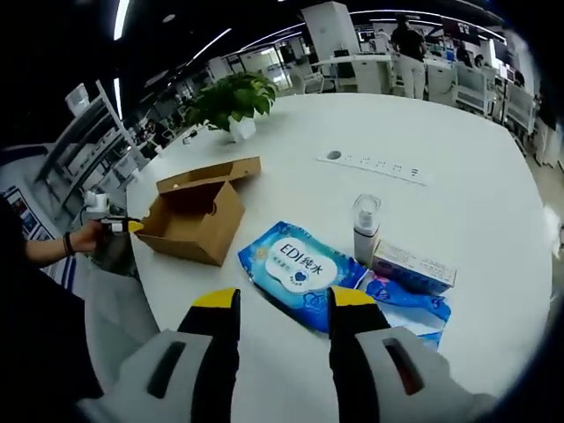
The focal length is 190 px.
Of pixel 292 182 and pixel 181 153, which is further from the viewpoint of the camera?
pixel 181 153

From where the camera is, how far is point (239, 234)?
1.267 ft

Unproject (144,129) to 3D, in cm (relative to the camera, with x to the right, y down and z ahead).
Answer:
(-415.5, -235.0, 410.7)

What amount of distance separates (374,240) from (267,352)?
0.218m

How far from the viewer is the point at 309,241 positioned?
0.912ft

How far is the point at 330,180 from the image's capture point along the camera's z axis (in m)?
0.406

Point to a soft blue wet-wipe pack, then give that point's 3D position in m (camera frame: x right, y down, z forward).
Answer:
(300, 263), at (0.024, 0.078, 0.250)

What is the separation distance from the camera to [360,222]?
0.645 feet

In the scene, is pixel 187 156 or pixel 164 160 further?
pixel 164 160

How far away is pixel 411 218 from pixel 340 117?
487 mm

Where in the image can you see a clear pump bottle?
(366,225)

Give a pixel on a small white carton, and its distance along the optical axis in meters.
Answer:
(414, 266), 0.170 meters

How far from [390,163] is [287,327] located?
401 millimetres

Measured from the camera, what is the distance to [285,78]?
172.81 inches

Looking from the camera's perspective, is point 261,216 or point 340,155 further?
point 340,155

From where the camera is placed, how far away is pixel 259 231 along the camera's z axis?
0.376 meters

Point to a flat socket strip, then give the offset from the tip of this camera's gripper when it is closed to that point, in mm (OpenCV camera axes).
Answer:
[374, 165], offset (205, -155, 264)

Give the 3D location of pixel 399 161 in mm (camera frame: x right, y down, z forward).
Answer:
(278, -110, 371)

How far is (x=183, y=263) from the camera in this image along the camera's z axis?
1.258ft

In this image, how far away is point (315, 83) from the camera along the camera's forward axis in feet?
7.869

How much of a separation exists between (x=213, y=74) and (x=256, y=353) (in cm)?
631.1
